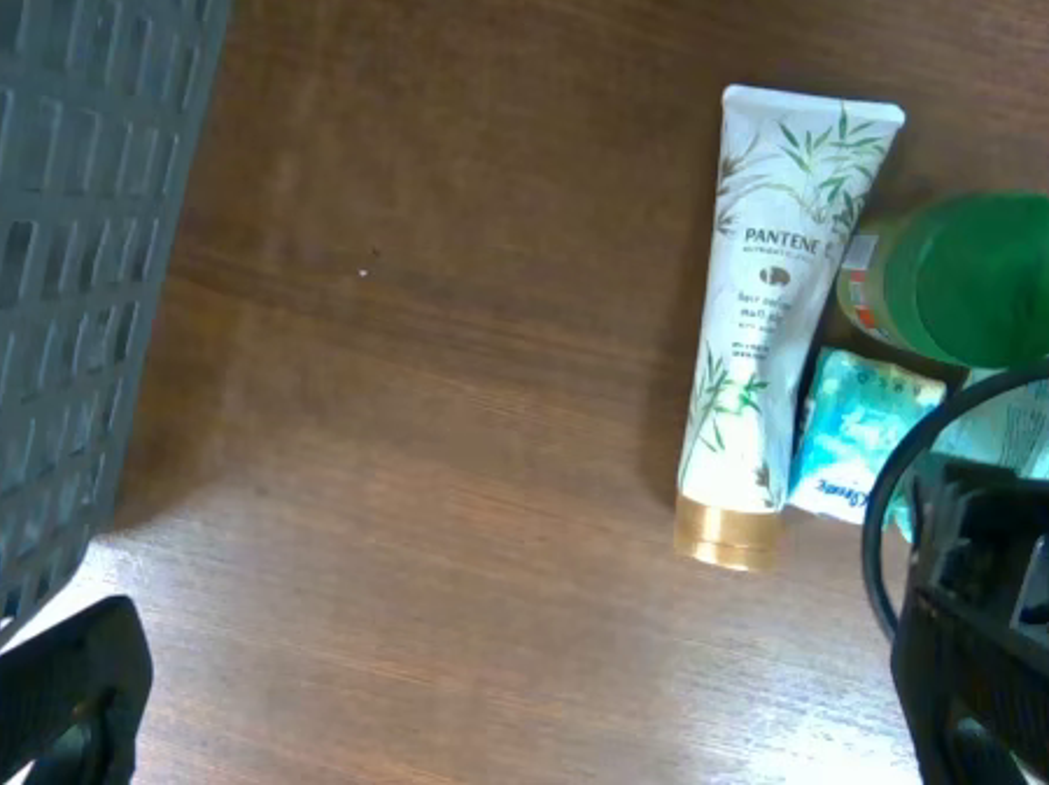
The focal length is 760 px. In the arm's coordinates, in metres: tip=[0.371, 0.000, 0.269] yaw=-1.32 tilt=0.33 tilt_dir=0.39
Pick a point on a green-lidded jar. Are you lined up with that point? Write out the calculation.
Green-lidded jar: at (968, 273)
Going straight down, the gripper lands at: (551, 360)
Offset right in the picture: about 0.153 m
Offset up in the picture: about 0.045 m
Picture right, in the arm's axes = (cos(yaw), sin(yaw)) = (cos(-1.32), sin(-1.32)) = (0.248, -0.969)
Picture up, in the arm's axes = (-sin(yaw), cos(yaw)) = (0.969, 0.248)
Move = offset right * picture right + offset up * picture up = 0.153 * (0.248, -0.969) + 0.045 * (0.969, 0.248) = (0.082, -0.137) m
Goal = tip + move = (0.371, 0.000) + (0.082, -0.137) = (0.453, -0.137) m
Distance to move = sqrt(0.082^2 + (-0.137)^2) = 0.160 m
Lined up (within 0.02 m)? 0.160 >= 0.02, so no
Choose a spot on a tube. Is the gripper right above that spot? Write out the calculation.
Tube: at (807, 143)
Going straight down, the gripper lands at: (551, 360)
Offset right in the picture: about 0.110 m
Offset up in the picture: about 0.100 m
Picture right, in the arm's axes = (cos(yaw), sin(yaw)) = (cos(-1.32), sin(-1.32)) = (0.248, -0.969)
Picture up, in the arm's axes = (-sin(yaw), cos(yaw)) = (0.969, 0.248)
Move = offset right * picture right + offset up * picture up = 0.110 * (0.248, -0.969) + 0.100 * (0.969, 0.248) = (0.124, -0.082) m
Goal = tip + move = (0.371, 0.000) + (0.124, -0.082) = (0.495, -0.082) m
Distance to move = sqrt(0.124^2 + (-0.082)^2) = 0.149 m
Lined up (within 0.02 m)? 0.149 >= 0.02, so no
